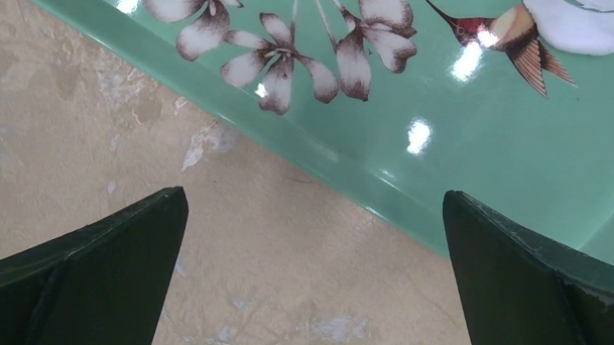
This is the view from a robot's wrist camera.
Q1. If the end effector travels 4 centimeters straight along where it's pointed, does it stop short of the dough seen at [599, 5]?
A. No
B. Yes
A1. B. Yes

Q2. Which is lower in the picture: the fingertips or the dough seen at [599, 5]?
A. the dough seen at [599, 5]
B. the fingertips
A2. B. the fingertips

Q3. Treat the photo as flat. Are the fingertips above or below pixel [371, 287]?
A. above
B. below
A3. A. above

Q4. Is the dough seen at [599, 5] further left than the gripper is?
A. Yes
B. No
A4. B. No

